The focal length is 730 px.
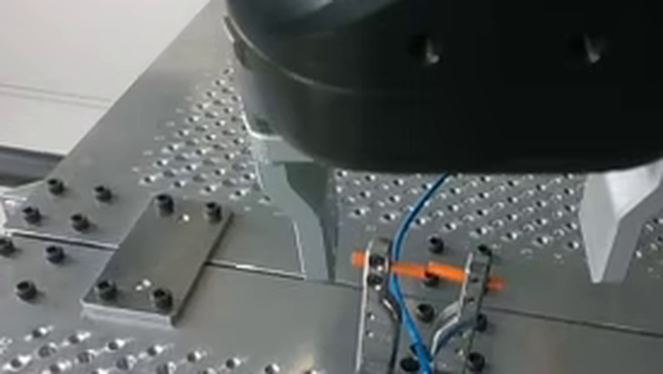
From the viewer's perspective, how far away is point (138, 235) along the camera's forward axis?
1.464 feet

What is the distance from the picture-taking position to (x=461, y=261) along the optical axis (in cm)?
44.0

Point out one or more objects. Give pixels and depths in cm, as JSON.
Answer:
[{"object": "clip", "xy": [379, 312], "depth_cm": 20.3}]

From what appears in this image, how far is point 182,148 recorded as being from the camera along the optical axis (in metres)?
0.53

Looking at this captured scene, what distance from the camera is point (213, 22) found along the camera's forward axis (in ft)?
2.30

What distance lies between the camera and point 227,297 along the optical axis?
0.41m

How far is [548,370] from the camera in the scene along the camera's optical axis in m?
0.37

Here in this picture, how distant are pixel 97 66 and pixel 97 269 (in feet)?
4.91

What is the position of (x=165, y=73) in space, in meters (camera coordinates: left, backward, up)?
(0.134, -0.620, 0.091)

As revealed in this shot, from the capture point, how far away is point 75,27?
5.822 feet

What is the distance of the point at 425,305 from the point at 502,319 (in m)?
0.04

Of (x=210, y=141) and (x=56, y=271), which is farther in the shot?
(x=210, y=141)

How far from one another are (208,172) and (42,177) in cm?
13.4

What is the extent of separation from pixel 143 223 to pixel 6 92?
1645 mm

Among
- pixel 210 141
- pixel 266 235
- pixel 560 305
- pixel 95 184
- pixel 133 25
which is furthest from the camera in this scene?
pixel 133 25

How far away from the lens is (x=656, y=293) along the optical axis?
16.63 inches

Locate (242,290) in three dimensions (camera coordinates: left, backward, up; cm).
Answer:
(5.0, -41.7, -5.8)

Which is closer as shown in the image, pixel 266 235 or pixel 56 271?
pixel 56 271
